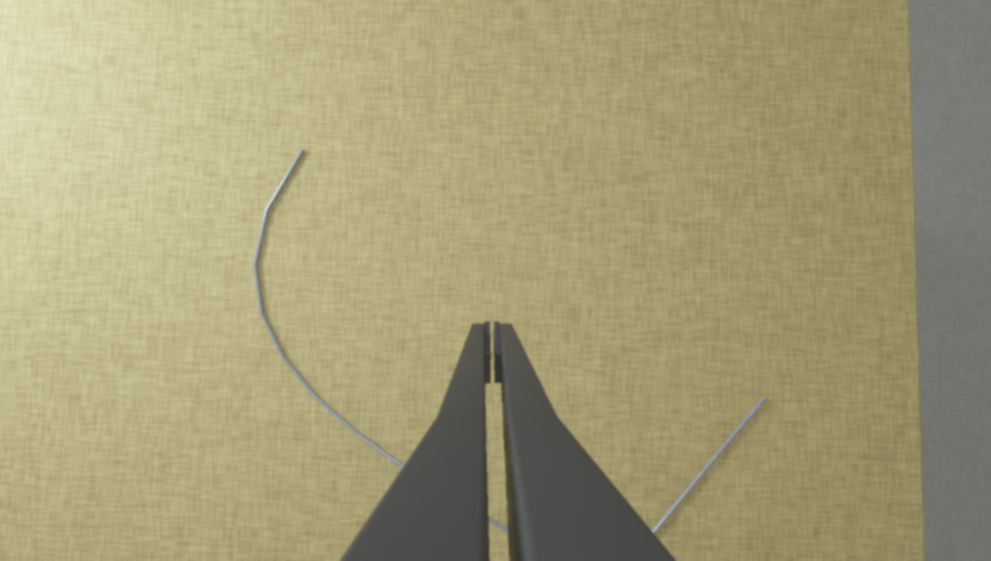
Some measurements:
The fingertips will meet the spot at column 129, row 52 after a gripper-frame move of 270 millimetres to the left, 49 millimetres up and 350 millimetres forward.
Relative to the gripper, the spot at column 667, row 289 is on the right.
The remaining forward travel before the fingers are even with the spot at column 667, row 289 is 253 millimetres.
The spot at column 865, row 316 lies roughly 391 millimetres from the fingertips.
